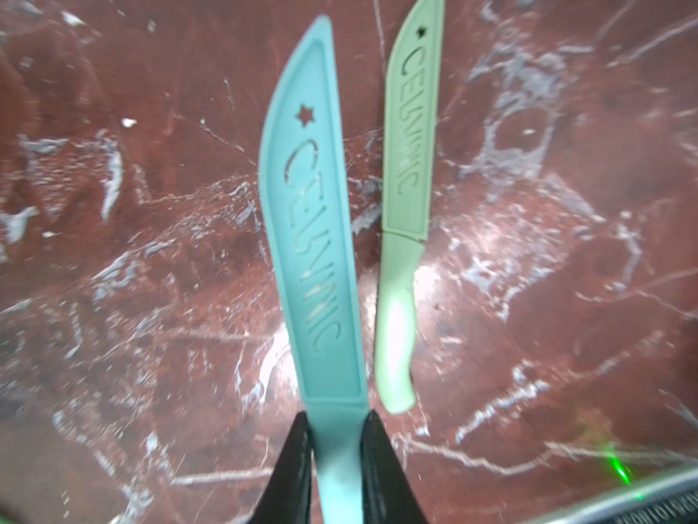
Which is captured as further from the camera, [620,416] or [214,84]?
[620,416]

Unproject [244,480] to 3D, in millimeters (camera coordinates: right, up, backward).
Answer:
(-70, -135, -192)

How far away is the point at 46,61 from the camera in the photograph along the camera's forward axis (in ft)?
0.39

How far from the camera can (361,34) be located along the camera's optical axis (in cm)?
11.2

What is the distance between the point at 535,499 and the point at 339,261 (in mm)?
208

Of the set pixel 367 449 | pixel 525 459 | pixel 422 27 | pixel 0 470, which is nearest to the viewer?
pixel 367 449

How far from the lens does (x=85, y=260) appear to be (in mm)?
148

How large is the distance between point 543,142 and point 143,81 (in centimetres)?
16.8

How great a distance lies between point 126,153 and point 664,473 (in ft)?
1.04

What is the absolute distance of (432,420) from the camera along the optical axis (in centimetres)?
16.9

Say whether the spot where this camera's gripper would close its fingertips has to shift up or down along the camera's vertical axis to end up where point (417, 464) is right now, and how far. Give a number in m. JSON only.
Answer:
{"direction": "down", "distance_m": 0.063}

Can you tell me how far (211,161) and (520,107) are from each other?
13.0cm

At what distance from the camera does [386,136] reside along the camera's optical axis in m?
0.12

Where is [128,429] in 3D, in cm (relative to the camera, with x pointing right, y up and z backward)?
(-14.3, -10.1, -18.4)

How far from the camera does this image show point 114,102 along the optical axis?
12.3cm

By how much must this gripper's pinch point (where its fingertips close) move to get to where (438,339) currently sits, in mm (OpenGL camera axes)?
(49, 13, -57)

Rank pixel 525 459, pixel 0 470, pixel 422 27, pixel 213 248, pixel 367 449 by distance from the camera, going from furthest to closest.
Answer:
pixel 0 470, pixel 525 459, pixel 213 248, pixel 422 27, pixel 367 449

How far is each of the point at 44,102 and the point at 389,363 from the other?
194 millimetres

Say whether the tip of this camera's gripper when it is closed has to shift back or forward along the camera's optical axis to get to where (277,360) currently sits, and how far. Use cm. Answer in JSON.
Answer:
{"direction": "forward", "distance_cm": 6.5}

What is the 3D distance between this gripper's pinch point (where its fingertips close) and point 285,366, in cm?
7.3

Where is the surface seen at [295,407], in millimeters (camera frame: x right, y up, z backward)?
(-32, -79, -171)

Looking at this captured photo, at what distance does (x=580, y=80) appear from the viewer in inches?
4.50

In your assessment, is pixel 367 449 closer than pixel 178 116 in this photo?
Yes

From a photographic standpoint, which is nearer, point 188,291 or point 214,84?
point 214,84

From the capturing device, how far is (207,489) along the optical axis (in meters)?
0.20

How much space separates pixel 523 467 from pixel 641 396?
69 mm

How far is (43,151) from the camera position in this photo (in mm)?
131
